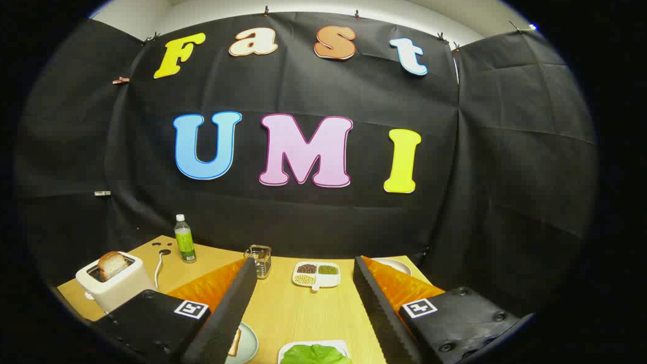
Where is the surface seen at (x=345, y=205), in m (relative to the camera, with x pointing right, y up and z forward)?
(0.090, -0.111, 0.820)

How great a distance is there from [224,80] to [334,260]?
3.309 feet

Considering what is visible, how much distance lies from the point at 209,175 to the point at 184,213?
0.864ft

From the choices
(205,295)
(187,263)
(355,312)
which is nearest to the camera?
(205,295)

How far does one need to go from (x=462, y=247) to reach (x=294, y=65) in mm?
1235

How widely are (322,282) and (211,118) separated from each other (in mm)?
848

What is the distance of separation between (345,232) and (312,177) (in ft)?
0.982

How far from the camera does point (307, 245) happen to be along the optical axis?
0.831 meters

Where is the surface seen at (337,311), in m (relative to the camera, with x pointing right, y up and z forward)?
(0.046, -0.403, 0.444)

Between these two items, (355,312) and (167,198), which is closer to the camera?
(355,312)

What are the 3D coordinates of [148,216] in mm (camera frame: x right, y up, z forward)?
(-914, -216, 755)

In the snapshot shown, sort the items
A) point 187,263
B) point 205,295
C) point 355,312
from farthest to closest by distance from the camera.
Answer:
point 187,263
point 355,312
point 205,295

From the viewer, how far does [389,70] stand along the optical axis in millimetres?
760

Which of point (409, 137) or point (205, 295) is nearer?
point (205, 295)

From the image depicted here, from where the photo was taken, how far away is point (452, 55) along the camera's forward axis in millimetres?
761

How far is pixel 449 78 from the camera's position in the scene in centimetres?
78.1

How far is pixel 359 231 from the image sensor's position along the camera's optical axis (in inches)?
33.06

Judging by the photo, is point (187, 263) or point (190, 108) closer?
point (187, 263)

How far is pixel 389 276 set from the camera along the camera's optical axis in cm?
10.9

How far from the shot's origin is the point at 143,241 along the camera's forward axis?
744 mm

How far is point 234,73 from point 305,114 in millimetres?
403

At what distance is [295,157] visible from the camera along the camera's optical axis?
0.776 m

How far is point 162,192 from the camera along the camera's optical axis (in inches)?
29.62
